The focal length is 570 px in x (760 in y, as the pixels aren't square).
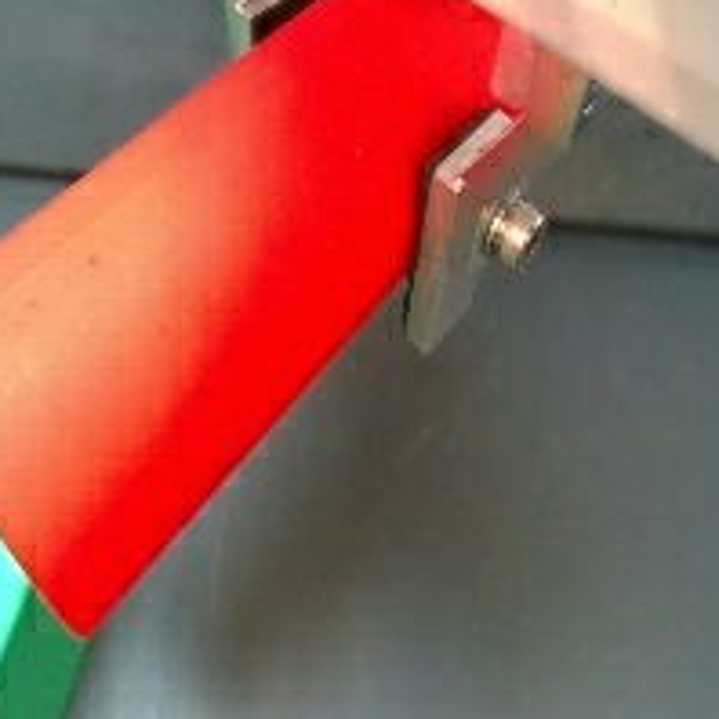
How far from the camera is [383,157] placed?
0.112m

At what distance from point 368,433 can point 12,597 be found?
13.0 cm

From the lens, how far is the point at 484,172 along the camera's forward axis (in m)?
0.109

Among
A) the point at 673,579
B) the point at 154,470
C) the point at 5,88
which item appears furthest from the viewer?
the point at 5,88

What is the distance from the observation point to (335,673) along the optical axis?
0.191m

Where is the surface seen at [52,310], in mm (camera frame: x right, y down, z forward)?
(-48, -6, 85)

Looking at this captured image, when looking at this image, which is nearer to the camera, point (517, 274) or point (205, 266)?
point (205, 266)

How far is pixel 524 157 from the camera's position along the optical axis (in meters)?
0.111

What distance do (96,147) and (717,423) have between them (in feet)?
0.964

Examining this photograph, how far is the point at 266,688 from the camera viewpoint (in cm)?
18.7

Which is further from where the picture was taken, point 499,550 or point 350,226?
point 499,550

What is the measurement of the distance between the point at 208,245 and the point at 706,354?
0.781 ft

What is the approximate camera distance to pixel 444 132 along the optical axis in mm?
120

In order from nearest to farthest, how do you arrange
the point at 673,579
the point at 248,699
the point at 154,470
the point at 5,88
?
the point at 154,470, the point at 248,699, the point at 673,579, the point at 5,88

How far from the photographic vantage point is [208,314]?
0.094m

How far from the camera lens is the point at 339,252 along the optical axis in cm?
10.7

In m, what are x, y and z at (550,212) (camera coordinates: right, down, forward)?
(0.089, -0.052, 0.274)

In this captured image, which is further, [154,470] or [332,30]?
[332,30]

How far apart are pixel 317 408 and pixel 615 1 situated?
18.1 centimetres

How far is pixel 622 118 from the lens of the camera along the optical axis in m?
0.263

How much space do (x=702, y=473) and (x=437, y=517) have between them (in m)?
0.106

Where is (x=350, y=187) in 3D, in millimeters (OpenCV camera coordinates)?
(-2, -25, 108)

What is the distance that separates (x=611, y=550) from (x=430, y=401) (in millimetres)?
78
